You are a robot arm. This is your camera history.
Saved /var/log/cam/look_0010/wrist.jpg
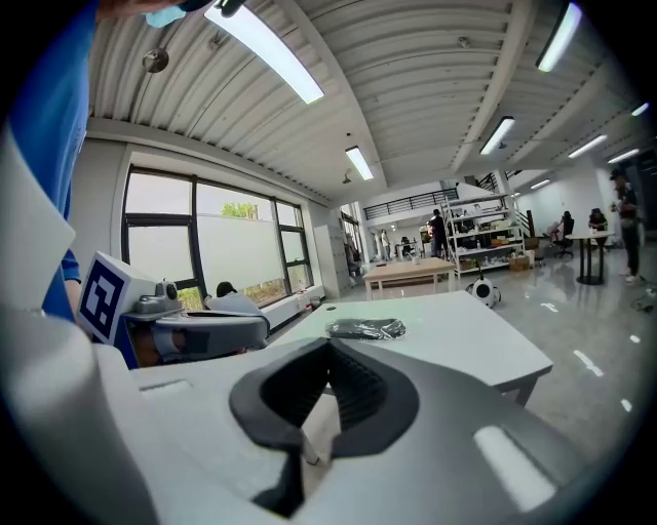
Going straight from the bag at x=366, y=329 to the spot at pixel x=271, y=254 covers 286 cm.
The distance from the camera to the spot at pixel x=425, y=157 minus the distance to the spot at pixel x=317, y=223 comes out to -136 cm.
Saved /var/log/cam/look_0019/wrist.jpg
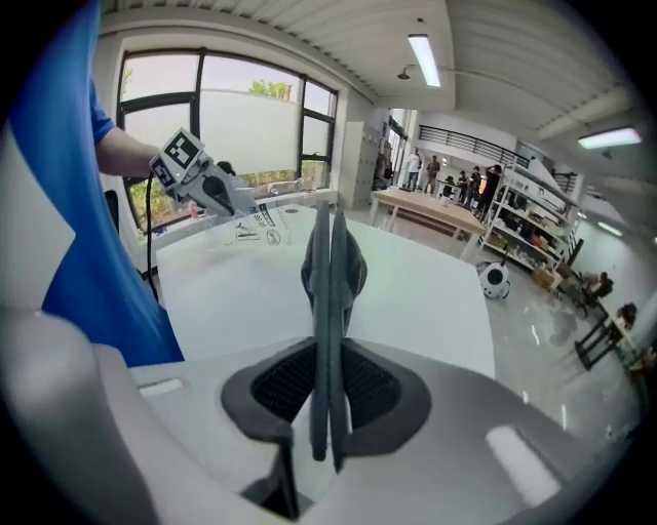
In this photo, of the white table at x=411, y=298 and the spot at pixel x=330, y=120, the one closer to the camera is the white table at x=411, y=298.
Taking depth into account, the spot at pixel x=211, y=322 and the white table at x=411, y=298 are 34 cm apart.
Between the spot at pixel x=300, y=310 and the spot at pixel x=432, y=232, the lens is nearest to the spot at pixel x=300, y=310.
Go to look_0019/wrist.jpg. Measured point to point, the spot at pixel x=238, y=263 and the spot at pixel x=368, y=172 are 368 cm apart.
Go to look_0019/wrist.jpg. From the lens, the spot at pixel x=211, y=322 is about 19 cm away.
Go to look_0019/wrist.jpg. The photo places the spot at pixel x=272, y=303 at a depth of 23 cm.
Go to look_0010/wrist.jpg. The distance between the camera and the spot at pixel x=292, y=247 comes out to 362 cm.
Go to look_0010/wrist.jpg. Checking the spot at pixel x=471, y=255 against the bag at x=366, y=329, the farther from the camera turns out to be the spot at pixel x=471, y=255.
